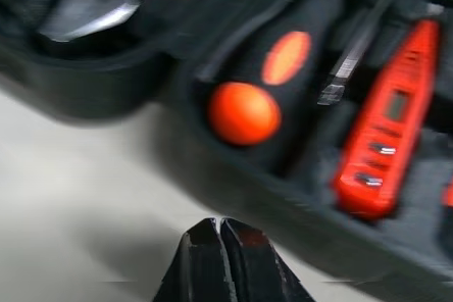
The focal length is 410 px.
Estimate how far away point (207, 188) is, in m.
0.126
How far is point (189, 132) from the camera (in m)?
0.116
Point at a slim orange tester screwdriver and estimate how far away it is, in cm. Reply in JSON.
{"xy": [381, 145], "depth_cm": 12.3}
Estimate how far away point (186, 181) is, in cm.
12.7
